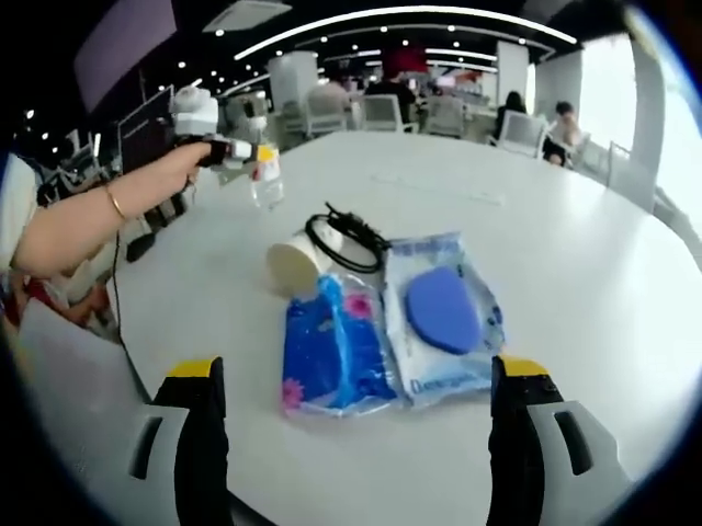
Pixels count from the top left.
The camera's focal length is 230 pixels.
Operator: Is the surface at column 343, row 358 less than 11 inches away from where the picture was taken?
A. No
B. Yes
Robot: B. Yes
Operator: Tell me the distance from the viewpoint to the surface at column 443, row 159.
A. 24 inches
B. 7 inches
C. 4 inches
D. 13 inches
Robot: A. 24 inches
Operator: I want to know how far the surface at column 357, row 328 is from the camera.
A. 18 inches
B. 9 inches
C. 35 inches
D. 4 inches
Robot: B. 9 inches
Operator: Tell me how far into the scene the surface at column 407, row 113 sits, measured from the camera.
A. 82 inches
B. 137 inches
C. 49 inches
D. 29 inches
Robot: A. 82 inches
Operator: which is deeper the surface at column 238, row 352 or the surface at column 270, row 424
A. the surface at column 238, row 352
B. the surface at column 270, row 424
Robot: A. the surface at column 238, row 352
